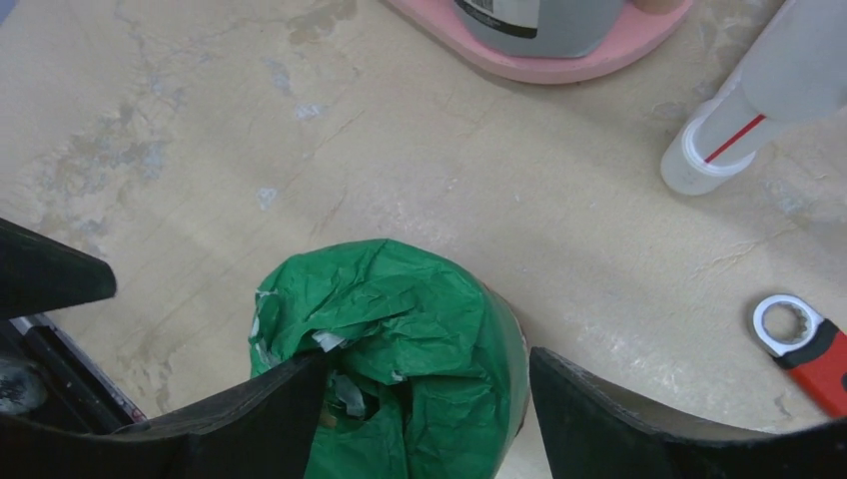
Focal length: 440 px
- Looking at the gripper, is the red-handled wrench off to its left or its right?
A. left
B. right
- B
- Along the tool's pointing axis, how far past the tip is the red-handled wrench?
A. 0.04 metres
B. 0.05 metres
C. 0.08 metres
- A
